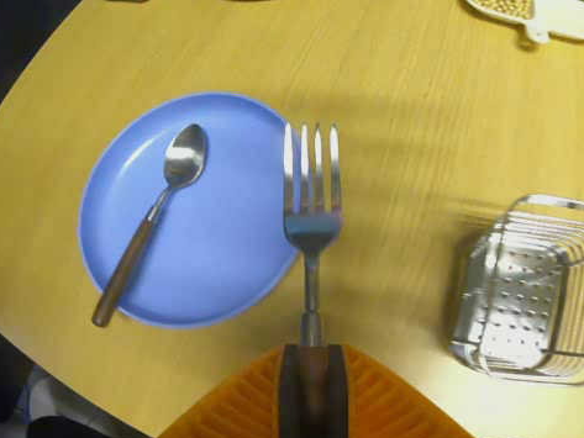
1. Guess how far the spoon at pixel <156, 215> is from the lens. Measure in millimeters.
312 mm.
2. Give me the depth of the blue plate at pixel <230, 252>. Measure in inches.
11.7 in.
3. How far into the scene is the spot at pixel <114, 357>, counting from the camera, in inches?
11.7 in.
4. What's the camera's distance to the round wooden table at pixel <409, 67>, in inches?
12.8 in.
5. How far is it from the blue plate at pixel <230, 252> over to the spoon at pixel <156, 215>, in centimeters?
7.2 cm.
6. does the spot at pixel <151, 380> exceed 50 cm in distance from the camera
No.
